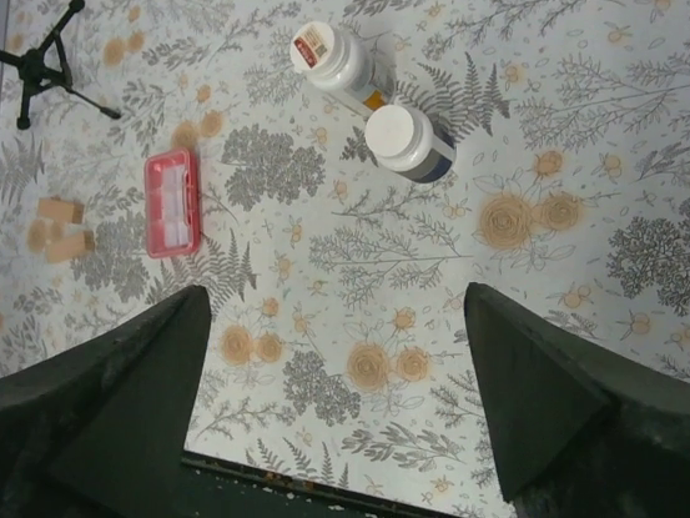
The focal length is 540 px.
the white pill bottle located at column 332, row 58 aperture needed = 4.8 centimeters
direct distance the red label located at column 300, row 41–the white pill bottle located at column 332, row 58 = 3.1 centimeters
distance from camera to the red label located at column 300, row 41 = 41.1 centimeters
